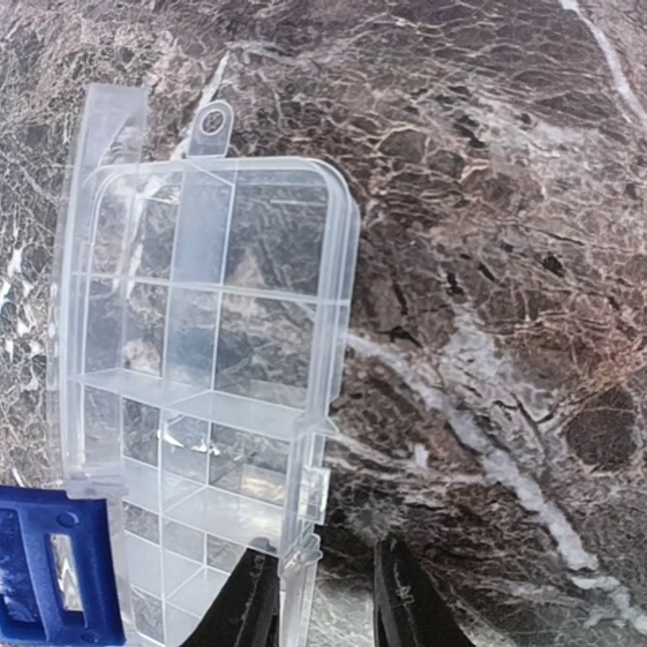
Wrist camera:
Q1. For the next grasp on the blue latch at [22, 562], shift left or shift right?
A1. left

